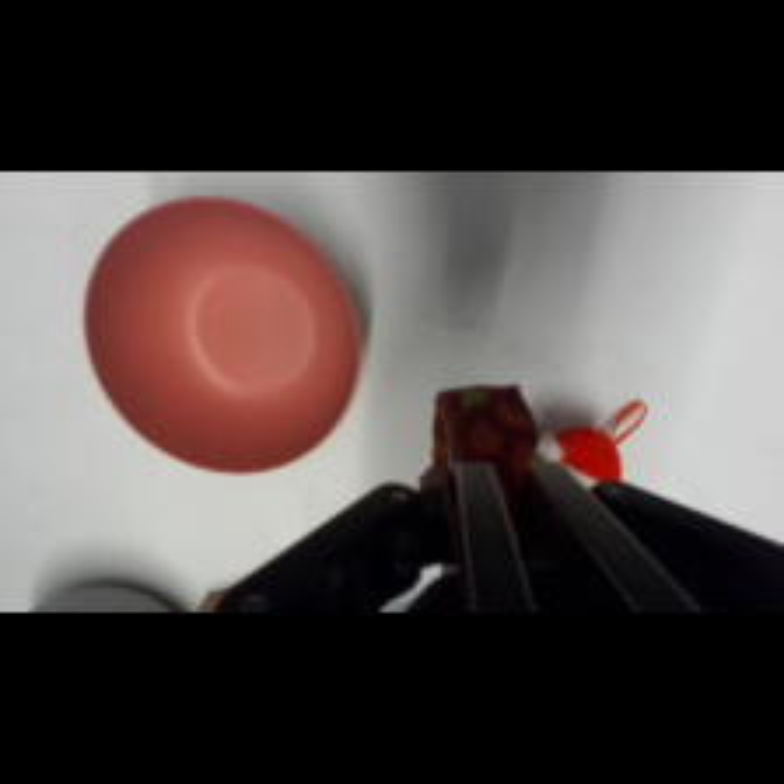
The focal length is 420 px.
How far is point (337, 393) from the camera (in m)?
0.29
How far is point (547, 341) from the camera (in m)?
0.31
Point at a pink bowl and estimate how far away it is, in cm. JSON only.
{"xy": [215, 327], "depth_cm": 31.6}
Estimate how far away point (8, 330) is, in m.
0.33
